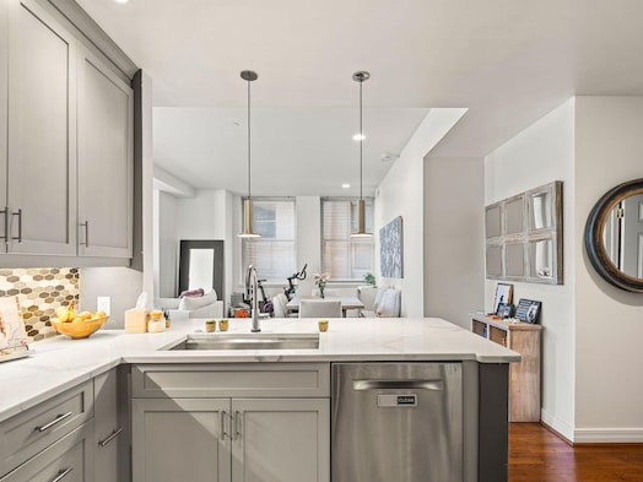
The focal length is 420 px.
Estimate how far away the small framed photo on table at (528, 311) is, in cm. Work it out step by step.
Opposite edges: (515, 309), (540, 313)
Physical span ≈ 21.6 cm
Span in the image = √((540 - 515)² + (313 - 309)²) = 25 px
Depth = focal length · physical span / span in the image = 420 · 21.6 / 25 = 362.9 cm
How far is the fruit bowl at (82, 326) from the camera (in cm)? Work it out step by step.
Opposite edges: (52, 323), (106, 321)
Physical span ≈ 28.7 cm
Span in the image = √((106 - 52)² + (323 - 321)²) = 54 px
Depth = focal length · physical span / span in the image = 420 · 28.7 / 54 = 223.2 cm
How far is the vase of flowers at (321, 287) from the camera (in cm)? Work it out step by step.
Opposite edges: (323, 273), (320, 298)
Physical span ≈ 37.6 cm
Span in the image = √((323 - 320)² + (298 - 273)²) = 25 px
Depth = focal length · physical span / span in the image = 420 · 37.6 / 25 = 631.7 cm
